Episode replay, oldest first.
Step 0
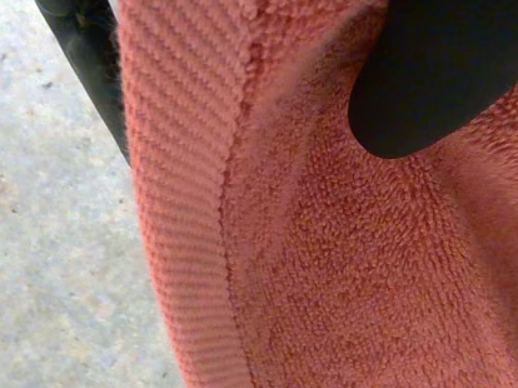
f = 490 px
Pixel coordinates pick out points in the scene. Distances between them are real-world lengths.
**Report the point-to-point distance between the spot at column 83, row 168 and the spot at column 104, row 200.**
4.9 cm

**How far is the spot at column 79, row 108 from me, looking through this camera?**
63.1 cm

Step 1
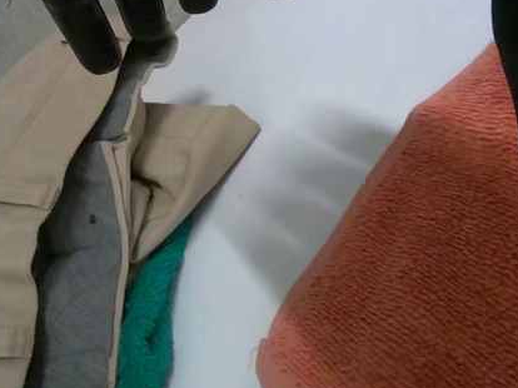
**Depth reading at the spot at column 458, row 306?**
15.4 cm

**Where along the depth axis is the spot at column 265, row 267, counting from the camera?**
23.1 cm

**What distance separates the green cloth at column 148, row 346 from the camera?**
23.2 cm

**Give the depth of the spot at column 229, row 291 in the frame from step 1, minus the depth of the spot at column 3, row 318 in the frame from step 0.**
-35.9 cm

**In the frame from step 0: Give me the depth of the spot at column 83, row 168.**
62.9 cm

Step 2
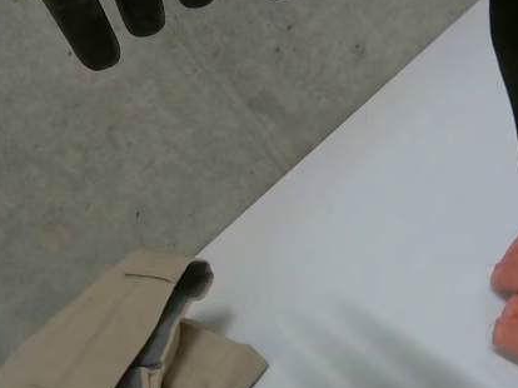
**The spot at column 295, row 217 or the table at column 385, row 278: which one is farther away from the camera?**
the spot at column 295, row 217

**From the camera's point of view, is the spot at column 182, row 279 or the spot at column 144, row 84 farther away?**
the spot at column 144, row 84

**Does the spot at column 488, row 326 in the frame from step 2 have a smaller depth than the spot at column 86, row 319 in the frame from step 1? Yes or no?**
no

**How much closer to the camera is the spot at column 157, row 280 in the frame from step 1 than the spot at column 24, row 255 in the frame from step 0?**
35.1 cm

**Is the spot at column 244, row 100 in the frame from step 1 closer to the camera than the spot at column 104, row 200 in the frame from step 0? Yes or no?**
yes

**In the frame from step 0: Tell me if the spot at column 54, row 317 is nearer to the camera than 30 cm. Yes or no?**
no

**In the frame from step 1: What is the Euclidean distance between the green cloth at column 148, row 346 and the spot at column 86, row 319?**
3.2 cm

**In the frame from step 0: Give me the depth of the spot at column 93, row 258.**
62.8 cm

